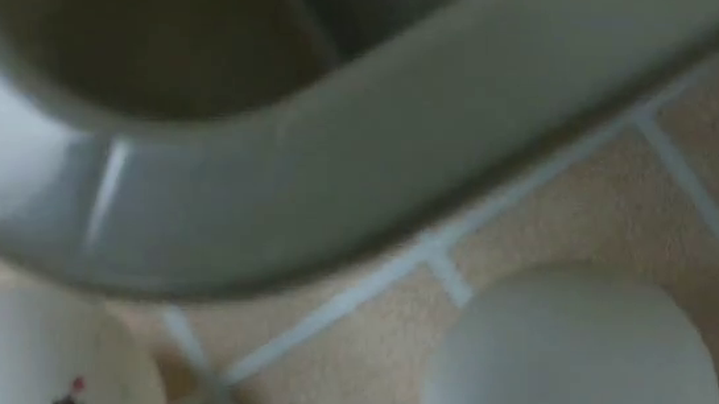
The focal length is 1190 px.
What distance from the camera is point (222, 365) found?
0.190 metres

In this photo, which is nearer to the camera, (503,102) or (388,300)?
(503,102)

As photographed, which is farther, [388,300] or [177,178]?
[388,300]

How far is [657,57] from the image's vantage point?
97 mm

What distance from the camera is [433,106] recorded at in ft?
0.327

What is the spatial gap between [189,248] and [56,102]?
17mm

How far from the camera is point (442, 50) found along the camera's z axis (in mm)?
101

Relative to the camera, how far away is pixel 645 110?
18.7 centimetres

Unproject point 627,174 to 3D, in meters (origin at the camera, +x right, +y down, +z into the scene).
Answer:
(0.042, -0.004, 0.185)

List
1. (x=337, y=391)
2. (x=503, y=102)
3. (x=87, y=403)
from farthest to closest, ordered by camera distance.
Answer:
(x=337, y=391), (x=87, y=403), (x=503, y=102)

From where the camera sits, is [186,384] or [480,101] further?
[186,384]

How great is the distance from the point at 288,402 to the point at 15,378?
0.144 feet

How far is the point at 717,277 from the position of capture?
17.7 cm

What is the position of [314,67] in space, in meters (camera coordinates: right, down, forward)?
(-0.007, -0.021, 0.195)

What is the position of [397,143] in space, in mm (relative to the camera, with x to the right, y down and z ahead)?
(3, -5, 99)

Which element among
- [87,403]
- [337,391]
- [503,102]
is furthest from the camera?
[337,391]

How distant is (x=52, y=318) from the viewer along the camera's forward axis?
0.538ft

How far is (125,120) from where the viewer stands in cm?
10.5

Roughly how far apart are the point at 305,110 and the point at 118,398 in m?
0.073

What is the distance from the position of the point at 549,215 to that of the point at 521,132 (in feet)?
0.296

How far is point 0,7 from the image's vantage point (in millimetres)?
112
